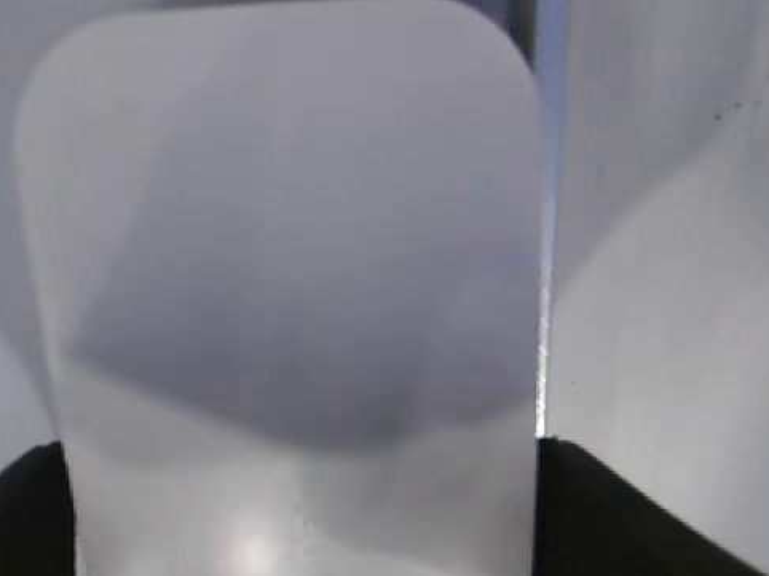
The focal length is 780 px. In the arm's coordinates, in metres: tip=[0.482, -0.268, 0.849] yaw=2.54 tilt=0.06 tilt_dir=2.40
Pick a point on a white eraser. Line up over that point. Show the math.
White eraser: pixel (289, 358)
Going straight down, the gripper lands at: (299, 490)
Offset right in the image ~ -0.002 m
Offset up in the image ~ 0.028 m
Image right, in the arm's axes = (cos(yaw), sin(yaw)) = (cos(2.54), sin(2.54)) = (-0.824, 0.566)
Image up, in the arm's axes = (-sin(yaw), cos(yaw)) = (-0.566, -0.824)
Move = offset right * image right + offset up * image up = -0.002 * (-0.824, 0.566) + 0.028 * (-0.566, -0.824) = (-0.014, -0.024) m
New position = tip + move = (0.482, -0.268) + (-0.014, -0.024) = (0.468, -0.292) m
Distance to move = sqrt((-0.014)**2 + (-0.024)**2) = 0.028 m
Lined up before the move (within 0.02 m)? 0.028 >= 0.02, so no
